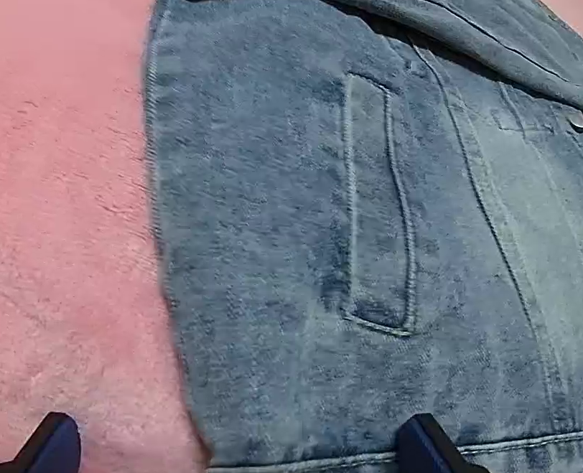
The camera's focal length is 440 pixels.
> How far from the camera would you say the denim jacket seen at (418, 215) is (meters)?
0.159 meters
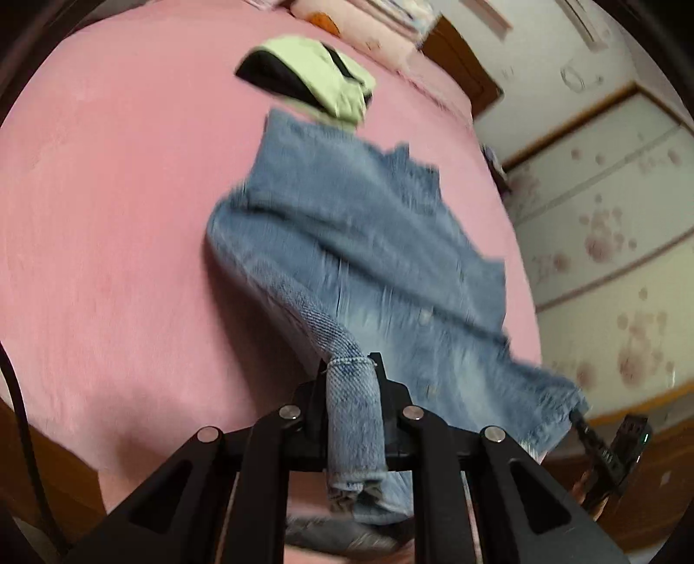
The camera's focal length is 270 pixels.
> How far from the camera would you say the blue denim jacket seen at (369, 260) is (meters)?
0.318 meters
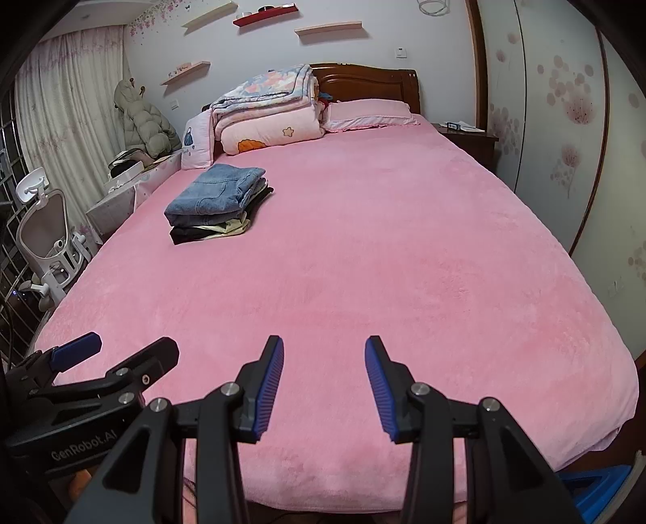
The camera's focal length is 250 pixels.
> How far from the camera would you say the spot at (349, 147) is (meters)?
1.070 meters
